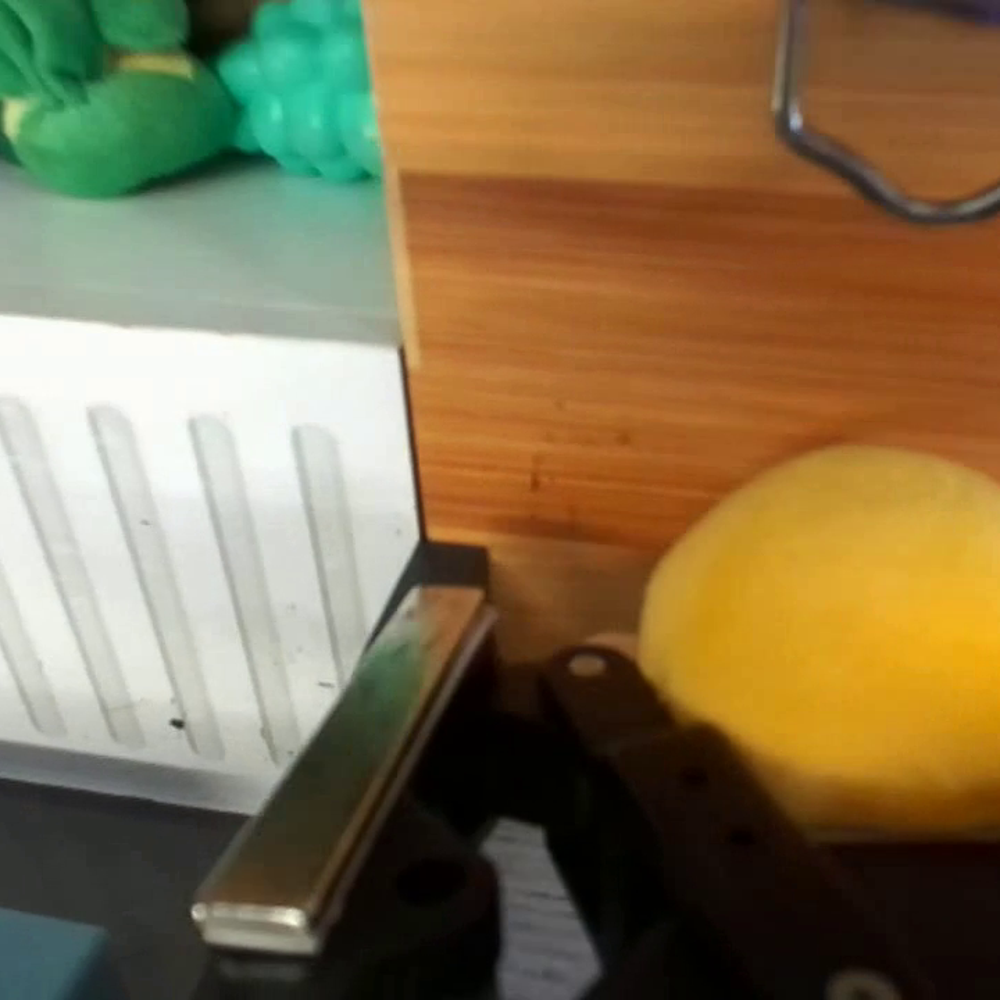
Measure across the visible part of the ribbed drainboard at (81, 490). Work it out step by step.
Real span: about 12.5 cm
Edges: (71, 786), (91, 203)
Span in the image = sqrt((91 - 71)^2 + (786 - 203)^2) = 583 px
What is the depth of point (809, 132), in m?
0.122
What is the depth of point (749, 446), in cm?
15.0
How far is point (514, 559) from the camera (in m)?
0.169
